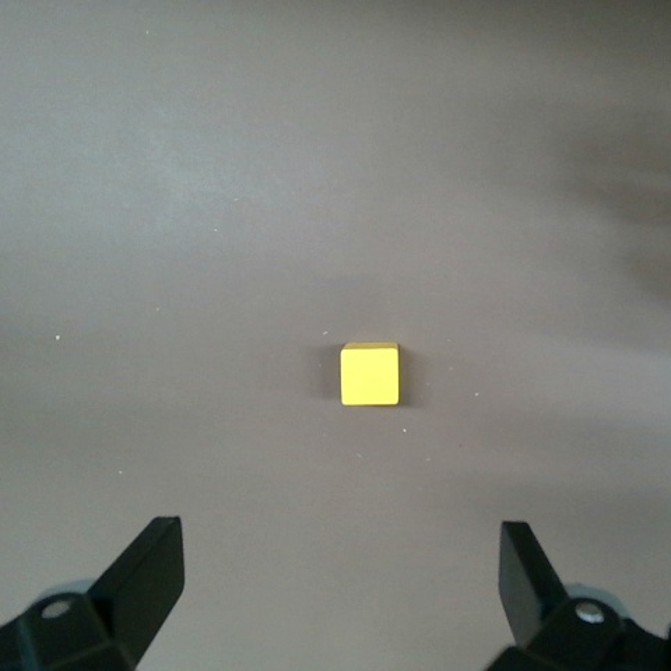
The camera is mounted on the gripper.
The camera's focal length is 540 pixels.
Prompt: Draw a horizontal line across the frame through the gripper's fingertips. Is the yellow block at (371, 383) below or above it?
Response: The yellow block at (371, 383) appears above the gripper's fingertips in the frame.

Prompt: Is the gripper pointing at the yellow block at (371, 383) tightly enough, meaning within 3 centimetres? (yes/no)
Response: yes

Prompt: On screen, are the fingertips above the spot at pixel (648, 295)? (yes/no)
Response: No.

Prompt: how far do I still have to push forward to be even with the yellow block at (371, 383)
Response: Something like 0.31 metres.

